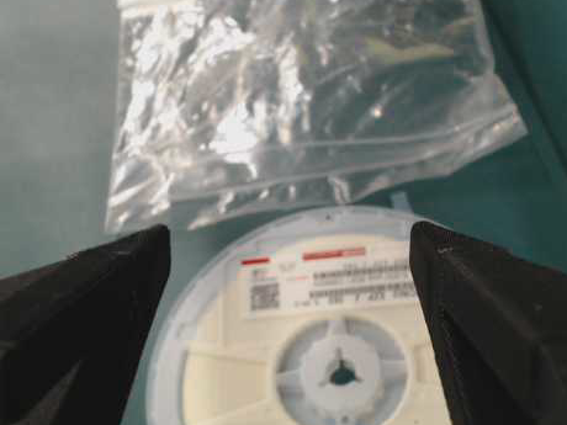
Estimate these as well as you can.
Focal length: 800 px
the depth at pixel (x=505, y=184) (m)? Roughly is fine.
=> around 0.41 metres
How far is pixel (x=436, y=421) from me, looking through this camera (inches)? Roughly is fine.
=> around 13 inches
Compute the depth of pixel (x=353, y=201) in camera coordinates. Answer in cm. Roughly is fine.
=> around 42 centimetres
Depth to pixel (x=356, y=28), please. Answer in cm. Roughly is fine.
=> around 47 centimetres
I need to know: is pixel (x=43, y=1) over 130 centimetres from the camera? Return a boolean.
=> false
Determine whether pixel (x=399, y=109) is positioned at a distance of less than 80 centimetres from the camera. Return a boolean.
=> true
